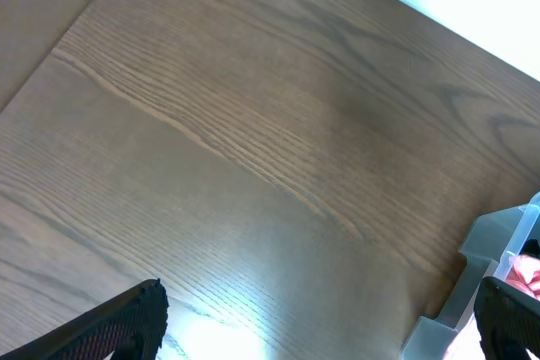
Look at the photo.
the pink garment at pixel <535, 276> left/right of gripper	right
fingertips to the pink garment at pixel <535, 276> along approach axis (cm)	18.9
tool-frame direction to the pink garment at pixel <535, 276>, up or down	down
